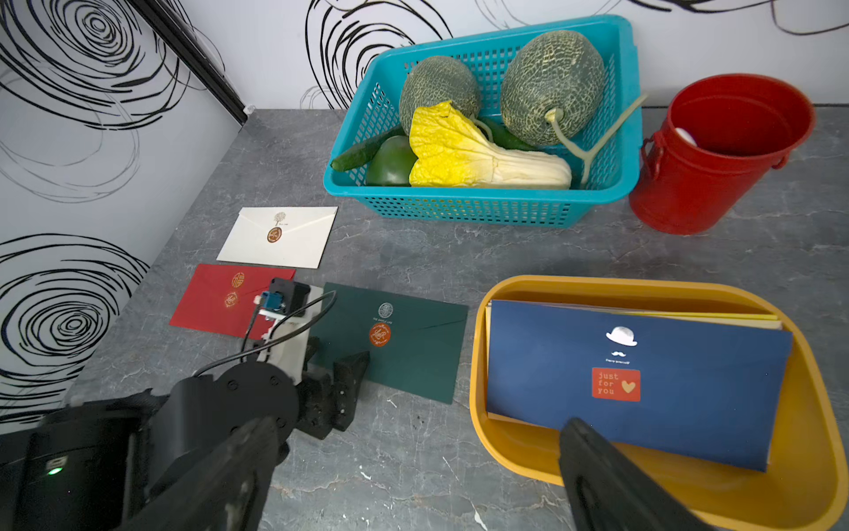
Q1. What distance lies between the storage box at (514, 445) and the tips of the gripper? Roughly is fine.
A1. Roughly 0.24m

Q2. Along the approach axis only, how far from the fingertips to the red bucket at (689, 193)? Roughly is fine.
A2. Roughly 0.23m

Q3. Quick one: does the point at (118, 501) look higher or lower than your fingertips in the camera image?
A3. Lower

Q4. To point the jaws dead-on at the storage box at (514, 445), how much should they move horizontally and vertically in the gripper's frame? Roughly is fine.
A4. Right: 0.09m, down: 0.18m

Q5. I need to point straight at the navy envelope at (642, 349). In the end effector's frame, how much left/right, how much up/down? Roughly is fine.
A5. Right: 0.19m, down: 0.09m

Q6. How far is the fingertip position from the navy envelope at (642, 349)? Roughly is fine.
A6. Roughly 0.25m

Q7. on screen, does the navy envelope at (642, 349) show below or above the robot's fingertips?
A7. Above

